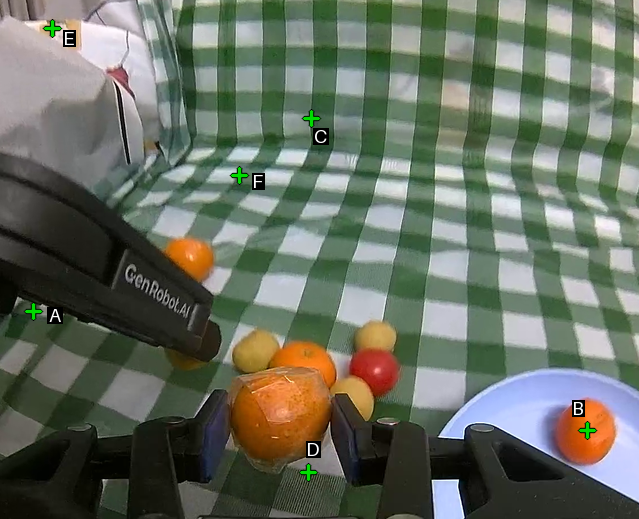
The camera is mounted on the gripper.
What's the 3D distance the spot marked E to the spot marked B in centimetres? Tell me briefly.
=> Best guess: 67.6 cm.
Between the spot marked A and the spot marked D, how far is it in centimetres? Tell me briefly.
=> Close to 24.4 cm.
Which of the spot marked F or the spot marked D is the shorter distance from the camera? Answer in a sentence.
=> It looks like the spot marked D is nearer.
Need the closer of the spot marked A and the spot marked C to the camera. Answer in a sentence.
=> The spot marked A is closer.
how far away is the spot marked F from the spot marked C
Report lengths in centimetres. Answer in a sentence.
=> That's roughly 11.4 cm.
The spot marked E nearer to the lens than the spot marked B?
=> no
